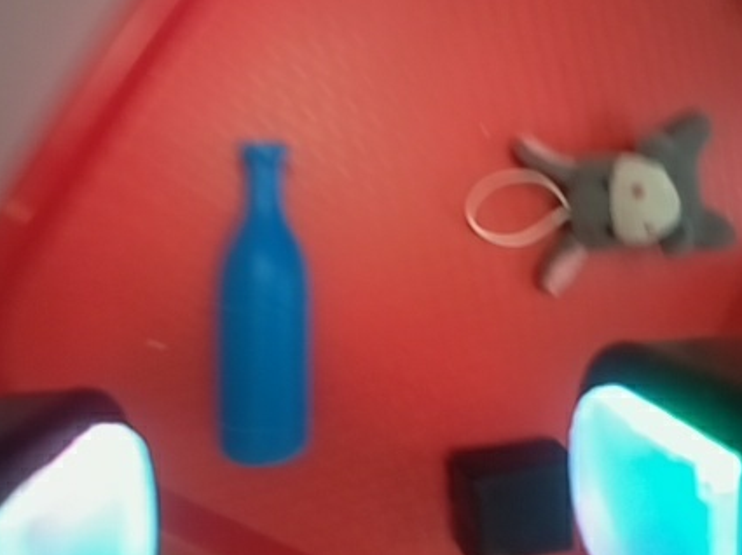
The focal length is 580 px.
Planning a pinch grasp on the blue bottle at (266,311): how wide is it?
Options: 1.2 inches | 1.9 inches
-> 1.2 inches
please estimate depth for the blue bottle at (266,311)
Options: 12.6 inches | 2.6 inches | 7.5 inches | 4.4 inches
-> 7.5 inches
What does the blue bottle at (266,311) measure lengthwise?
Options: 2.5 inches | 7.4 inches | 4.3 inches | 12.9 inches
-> 4.3 inches
